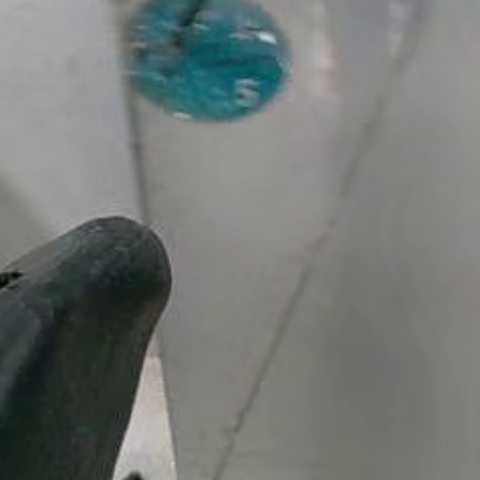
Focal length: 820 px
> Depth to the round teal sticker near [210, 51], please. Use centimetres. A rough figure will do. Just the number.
37
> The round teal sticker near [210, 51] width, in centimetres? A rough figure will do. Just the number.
7
